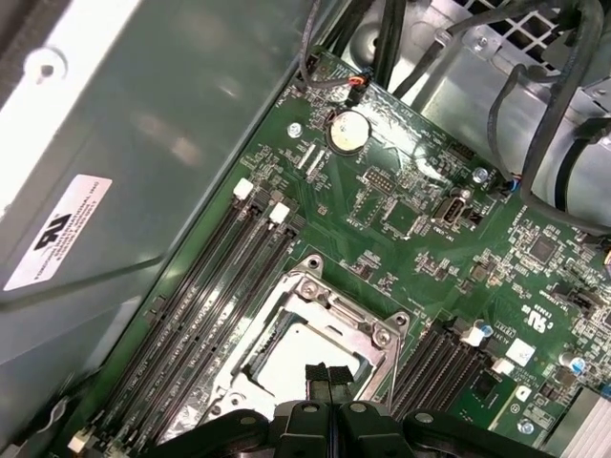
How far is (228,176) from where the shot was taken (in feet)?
0.642

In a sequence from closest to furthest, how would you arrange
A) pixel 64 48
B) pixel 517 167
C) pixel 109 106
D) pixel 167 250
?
pixel 64 48
pixel 109 106
pixel 167 250
pixel 517 167

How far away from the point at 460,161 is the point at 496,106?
3.9 cm

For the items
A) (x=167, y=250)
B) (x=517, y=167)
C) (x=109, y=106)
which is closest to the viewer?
(x=109, y=106)

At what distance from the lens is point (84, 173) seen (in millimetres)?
80

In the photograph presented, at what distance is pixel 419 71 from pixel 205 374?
203 millimetres

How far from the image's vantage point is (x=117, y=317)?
191 mm

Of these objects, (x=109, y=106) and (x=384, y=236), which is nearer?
(x=109, y=106)

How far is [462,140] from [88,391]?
24.5cm

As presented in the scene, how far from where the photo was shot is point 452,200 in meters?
0.189

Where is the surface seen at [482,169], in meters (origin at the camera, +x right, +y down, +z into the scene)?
(0.093, -0.034, 0.198)

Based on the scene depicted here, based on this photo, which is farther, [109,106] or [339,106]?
[339,106]

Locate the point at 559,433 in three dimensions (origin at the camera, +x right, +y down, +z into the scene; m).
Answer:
(0.139, 0.109, 0.204)

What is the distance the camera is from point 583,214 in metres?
0.216

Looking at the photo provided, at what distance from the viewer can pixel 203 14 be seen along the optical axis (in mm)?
87

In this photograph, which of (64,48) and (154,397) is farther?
(154,397)

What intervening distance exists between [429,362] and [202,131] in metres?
0.162

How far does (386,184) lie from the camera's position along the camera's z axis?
7.83 inches

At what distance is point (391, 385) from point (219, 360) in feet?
0.301

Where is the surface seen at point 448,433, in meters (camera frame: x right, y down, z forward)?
(0.037, 0.052, 0.098)

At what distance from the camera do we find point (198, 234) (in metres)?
0.196

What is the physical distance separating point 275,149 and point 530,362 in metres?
0.181

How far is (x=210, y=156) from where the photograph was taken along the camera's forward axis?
16.1cm
